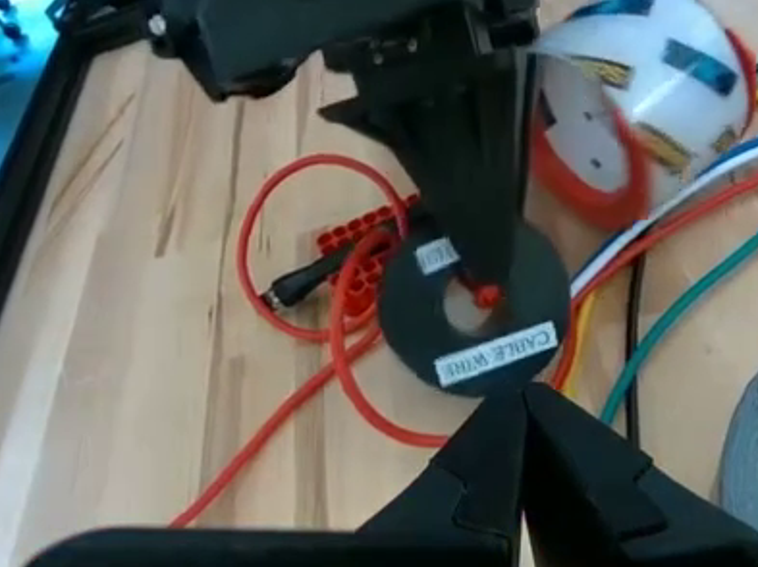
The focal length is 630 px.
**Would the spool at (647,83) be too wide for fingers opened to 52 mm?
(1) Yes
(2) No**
(1)

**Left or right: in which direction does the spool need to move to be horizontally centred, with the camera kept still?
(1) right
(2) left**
(2)

